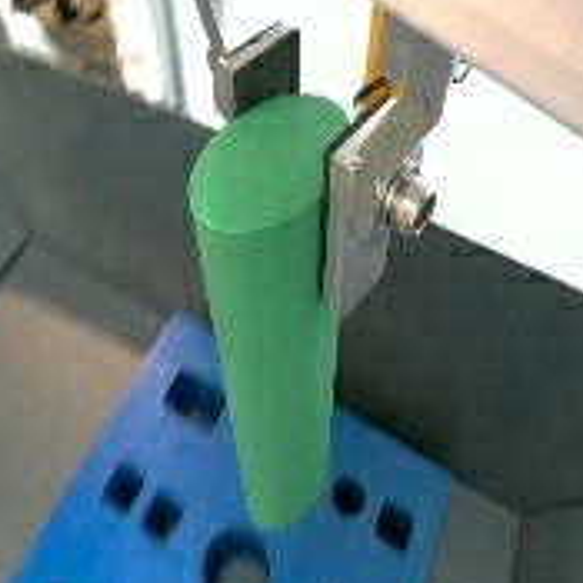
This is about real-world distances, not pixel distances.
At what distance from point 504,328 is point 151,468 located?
0.246 meters

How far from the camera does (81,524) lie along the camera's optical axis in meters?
0.331

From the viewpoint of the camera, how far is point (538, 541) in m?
0.369

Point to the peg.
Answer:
(271, 344)

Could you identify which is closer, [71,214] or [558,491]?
[558,491]

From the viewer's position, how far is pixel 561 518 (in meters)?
0.367

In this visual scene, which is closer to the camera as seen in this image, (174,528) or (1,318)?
(174,528)

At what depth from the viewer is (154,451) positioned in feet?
1.172

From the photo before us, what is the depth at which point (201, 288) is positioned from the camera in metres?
0.441

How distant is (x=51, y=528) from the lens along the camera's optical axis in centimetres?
32.9

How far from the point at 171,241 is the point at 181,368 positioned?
3.44 inches

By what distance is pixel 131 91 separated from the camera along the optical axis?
39.2 centimetres

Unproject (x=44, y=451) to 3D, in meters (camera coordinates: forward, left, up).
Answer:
(0.408, 0.199, -0.097)

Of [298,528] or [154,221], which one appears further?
[154,221]

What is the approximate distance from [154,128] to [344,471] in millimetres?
236

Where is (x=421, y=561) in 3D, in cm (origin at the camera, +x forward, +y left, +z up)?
(32.5, -8.3, -12.9)

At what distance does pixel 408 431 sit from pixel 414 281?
0.103m

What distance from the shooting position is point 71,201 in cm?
46.4
